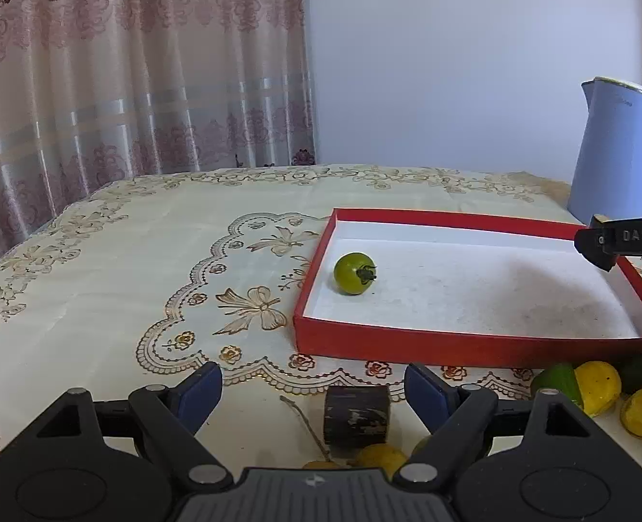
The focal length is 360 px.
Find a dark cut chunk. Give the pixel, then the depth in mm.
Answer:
(357,419), 167 mm

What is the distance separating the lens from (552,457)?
55mm

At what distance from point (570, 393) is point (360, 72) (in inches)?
48.58

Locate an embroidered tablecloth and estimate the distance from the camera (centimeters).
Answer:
(125, 270), 35.9 centimeters

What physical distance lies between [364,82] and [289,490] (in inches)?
51.41

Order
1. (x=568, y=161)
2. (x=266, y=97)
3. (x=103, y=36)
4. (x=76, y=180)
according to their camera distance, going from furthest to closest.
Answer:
(x=266, y=97) → (x=568, y=161) → (x=76, y=180) → (x=103, y=36)

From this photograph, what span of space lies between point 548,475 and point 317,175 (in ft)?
1.91

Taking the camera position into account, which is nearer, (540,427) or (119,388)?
(540,427)

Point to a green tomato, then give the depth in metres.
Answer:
(354, 273), 0.284 metres

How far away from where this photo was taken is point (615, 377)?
0.17m

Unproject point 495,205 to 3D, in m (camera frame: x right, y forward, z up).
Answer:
(0.254, 0.479, 0.084)

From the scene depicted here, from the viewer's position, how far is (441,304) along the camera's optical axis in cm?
28.3

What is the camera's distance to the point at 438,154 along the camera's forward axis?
3.832 feet

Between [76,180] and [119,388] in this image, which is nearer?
[119,388]

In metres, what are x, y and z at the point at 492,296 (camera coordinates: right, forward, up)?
(0.151, 0.290, -0.029)

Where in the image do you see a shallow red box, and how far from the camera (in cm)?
(476,344), 21.0 cm

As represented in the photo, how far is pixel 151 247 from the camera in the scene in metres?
0.40

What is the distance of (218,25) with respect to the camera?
2.867 feet

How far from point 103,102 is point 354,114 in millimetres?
851

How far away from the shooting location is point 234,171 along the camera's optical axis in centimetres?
65.8

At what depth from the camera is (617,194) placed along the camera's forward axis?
1.239 feet
